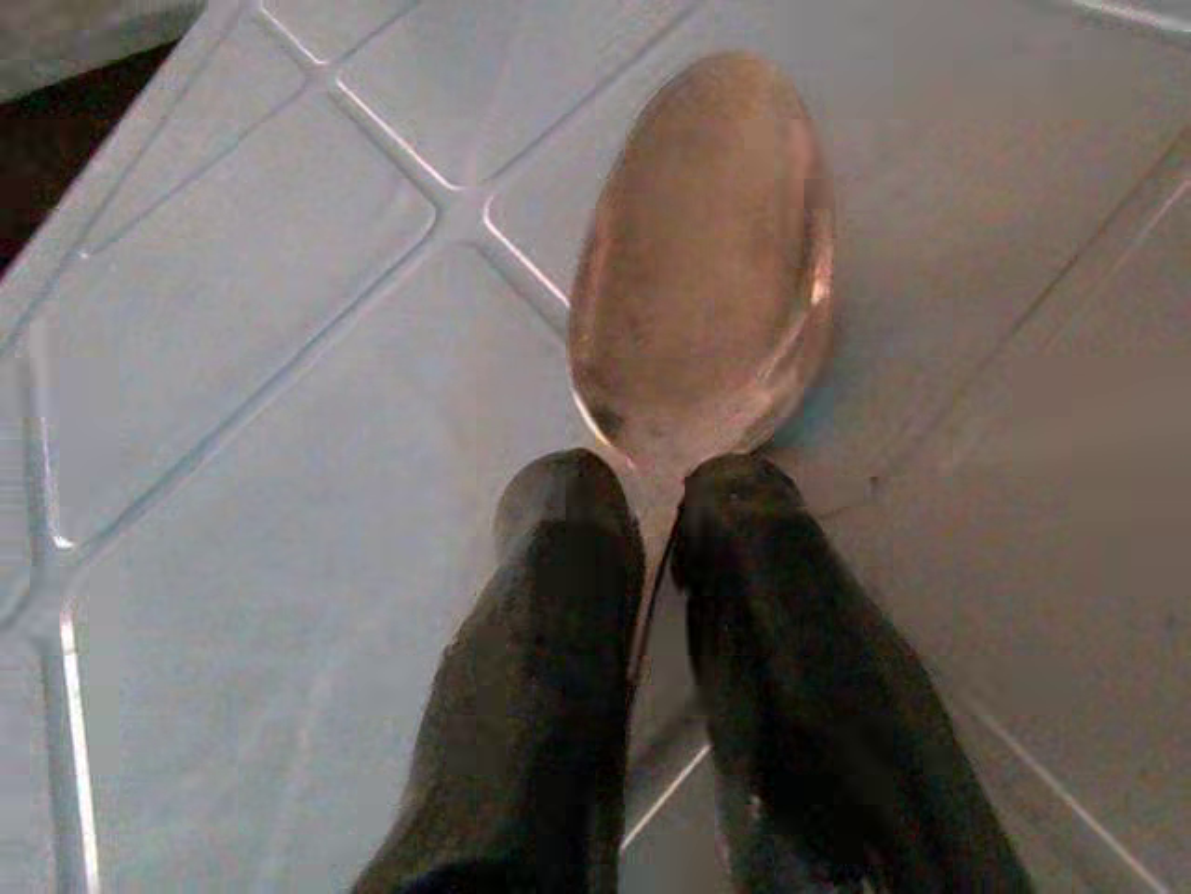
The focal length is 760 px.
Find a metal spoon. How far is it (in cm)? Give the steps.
Location: (700, 298)
Endpoints: (571, 363), (816, 370)
Apparent size = sqrt((816 - 571)**2 + (370 - 363)**2) = 245 px
True size ~ 3.6 cm
Distance from the camera = focal length * true size / apparent size = 760 * 3.6 / 245 = 11.2 cm
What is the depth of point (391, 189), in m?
0.157
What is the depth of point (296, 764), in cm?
10.5
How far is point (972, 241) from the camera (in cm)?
10.8
